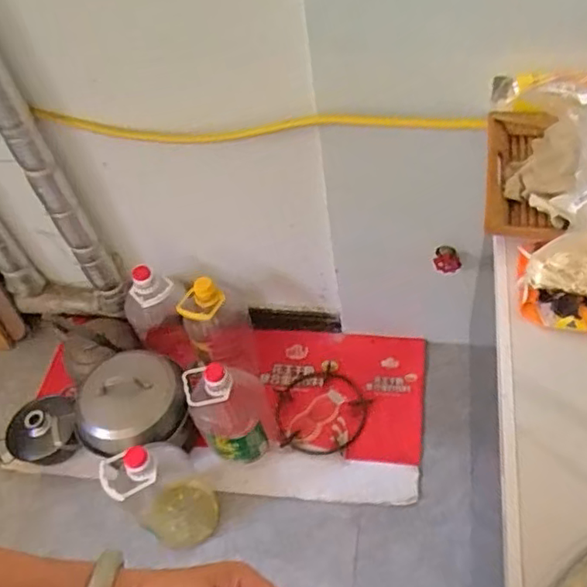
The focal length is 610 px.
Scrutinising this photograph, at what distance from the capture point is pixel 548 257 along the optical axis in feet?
2.303

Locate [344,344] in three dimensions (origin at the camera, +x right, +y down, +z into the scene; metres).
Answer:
(0.133, 0.129, 1.540)

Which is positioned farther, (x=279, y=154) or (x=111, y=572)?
(x=279, y=154)

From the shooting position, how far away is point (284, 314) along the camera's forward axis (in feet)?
5.122

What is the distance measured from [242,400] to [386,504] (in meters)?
0.388

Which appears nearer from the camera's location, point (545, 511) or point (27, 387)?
point (545, 511)

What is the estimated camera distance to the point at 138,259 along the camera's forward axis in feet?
5.095

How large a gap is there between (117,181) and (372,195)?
55.9 cm

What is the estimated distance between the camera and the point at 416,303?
143.4 centimetres

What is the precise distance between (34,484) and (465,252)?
114.2 cm

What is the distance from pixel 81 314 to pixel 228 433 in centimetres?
57.8

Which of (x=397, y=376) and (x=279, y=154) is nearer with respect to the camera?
(x=279, y=154)

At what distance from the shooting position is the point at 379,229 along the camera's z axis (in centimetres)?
130.8

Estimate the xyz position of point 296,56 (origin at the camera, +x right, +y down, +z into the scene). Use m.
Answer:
(0.008, -0.450, 1.150)

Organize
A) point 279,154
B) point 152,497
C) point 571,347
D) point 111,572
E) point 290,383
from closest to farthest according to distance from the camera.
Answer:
point 111,572, point 571,347, point 279,154, point 152,497, point 290,383

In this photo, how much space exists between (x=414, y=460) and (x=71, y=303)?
94.1cm

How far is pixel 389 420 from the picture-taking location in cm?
141.4

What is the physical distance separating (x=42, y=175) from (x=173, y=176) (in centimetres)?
27.7

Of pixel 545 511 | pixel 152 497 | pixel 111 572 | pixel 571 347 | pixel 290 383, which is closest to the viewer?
pixel 111 572

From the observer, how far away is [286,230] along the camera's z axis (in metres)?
1.368

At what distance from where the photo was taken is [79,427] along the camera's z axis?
4.431 feet

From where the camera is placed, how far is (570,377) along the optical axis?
65.5 centimetres

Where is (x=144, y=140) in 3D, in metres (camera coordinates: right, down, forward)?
(-0.291, -0.301, 1.206)
